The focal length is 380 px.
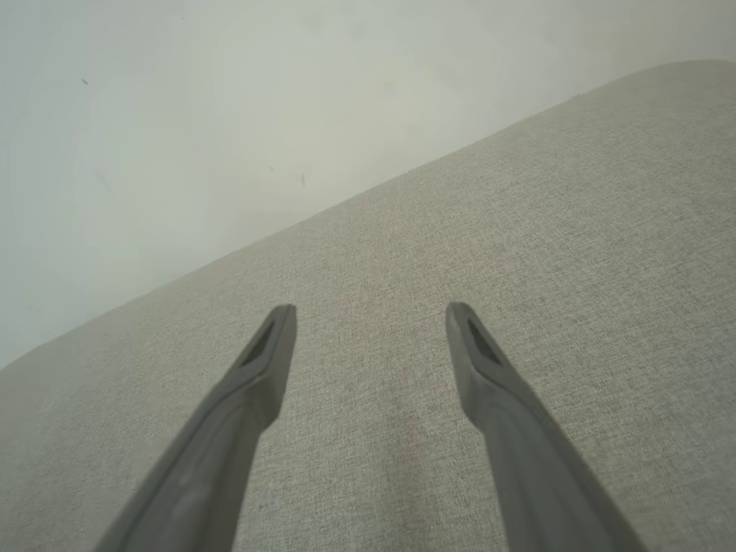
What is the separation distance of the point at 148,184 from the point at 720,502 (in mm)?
720

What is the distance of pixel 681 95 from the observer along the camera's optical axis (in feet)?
1.027

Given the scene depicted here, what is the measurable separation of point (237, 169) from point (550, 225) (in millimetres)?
503

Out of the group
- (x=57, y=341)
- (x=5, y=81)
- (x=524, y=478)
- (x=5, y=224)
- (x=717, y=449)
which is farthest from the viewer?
(x=5, y=224)

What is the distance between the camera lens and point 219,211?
0.640 metres

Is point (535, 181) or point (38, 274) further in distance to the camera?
point (38, 274)

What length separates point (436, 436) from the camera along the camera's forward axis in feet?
0.541

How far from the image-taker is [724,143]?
0.768ft

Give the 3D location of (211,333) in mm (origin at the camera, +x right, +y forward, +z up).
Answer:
(-129, 314, -47)

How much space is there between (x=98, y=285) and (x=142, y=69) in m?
0.390

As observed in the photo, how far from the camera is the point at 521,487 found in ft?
0.198

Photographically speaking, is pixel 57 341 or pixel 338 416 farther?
pixel 57 341

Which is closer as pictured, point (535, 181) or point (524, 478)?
point (524, 478)

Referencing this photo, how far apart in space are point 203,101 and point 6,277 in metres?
0.510

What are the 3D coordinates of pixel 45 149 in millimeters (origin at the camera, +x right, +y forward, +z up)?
(-484, 589, 191)

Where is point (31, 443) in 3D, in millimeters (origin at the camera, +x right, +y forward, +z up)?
(-273, 298, -135)

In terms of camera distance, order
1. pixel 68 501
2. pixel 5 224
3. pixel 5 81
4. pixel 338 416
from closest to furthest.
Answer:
pixel 338 416 → pixel 68 501 → pixel 5 81 → pixel 5 224

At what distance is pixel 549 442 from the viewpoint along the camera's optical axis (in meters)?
0.063

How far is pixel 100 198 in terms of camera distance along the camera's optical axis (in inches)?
24.71

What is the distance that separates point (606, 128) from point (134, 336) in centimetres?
46.6

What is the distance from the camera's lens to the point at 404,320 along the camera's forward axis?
0.743 ft

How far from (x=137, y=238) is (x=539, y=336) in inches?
26.91

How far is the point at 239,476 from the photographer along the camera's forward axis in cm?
7.1
